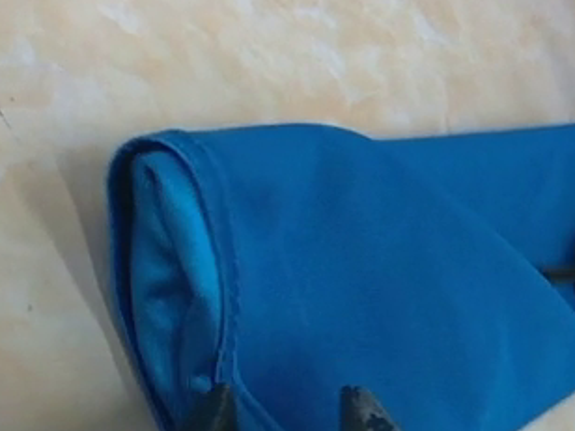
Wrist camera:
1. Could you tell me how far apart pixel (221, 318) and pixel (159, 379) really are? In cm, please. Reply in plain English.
The segment joining pixel (221, 318) and pixel (159, 379) has a length of 1.8 centimeters.
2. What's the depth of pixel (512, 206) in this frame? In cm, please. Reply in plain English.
Pixel (512, 206) lies at roughly 25.8 centimeters from the camera.
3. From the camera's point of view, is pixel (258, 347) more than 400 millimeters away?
nope
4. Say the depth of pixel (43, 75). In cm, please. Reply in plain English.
Pixel (43, 75) sits 16.4 centimeters from the camera.
